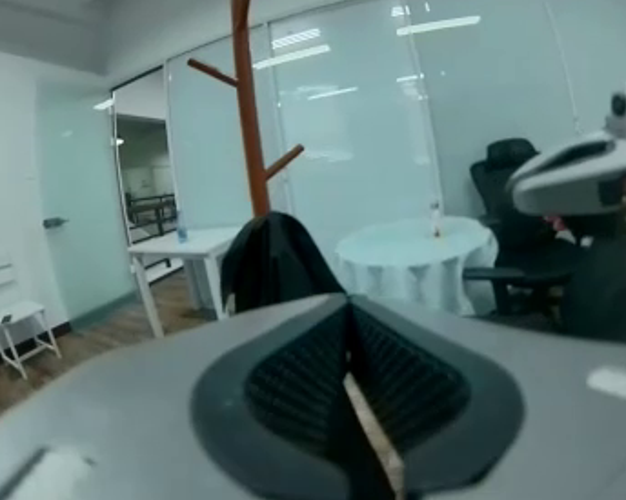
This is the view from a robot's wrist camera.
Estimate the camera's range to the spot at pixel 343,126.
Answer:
The depth is 1832 mm.
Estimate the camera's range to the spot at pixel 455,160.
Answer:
The depth is 1684 mm.
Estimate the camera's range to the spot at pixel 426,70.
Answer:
The depth is 1531 mm.
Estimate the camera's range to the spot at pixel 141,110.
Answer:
The depth is 2685 mm.
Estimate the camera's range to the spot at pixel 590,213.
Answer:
The depth is 131 mm.
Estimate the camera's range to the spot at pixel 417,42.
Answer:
The depth is 1478 mm.
